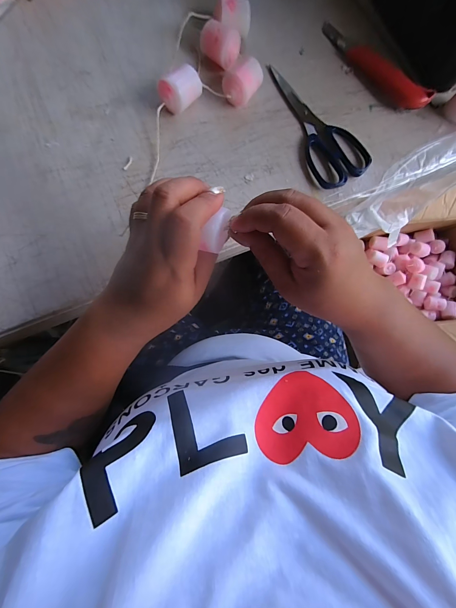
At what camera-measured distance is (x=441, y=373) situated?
0.25 meters

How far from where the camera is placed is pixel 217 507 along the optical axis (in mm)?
162

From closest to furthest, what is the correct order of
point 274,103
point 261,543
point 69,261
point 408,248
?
point 261,543
point 69,261
point 274,103
point 408,248

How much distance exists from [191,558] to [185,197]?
0.681 feet

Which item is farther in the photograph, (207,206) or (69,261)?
(69,261)

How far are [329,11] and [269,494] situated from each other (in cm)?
58.5

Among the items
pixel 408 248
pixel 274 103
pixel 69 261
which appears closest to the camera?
pixel 69 261

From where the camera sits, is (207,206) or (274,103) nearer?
(207,206)

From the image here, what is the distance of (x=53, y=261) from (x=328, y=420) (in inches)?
12.41

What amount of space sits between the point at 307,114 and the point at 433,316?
2.287 ft

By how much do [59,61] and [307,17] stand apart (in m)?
0.34

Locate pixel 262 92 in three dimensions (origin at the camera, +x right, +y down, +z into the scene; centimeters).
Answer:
(4.5, -27.6, 35.6)

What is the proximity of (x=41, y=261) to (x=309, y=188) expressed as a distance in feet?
1.08

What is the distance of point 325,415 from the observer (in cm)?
19.4

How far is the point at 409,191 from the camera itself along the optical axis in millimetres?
569

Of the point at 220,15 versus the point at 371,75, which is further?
the point at 371,75

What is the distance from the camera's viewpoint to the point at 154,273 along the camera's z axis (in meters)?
0.19

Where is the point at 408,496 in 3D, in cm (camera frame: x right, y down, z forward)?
(9.9, 10.6, 15.0)

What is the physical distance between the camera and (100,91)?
33.4 centimetres

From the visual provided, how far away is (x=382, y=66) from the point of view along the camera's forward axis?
0.37m

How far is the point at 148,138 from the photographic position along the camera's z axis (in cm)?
33.2

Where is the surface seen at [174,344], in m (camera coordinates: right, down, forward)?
(-0.085, 0.063, 0.429)

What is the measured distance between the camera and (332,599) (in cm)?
13.0
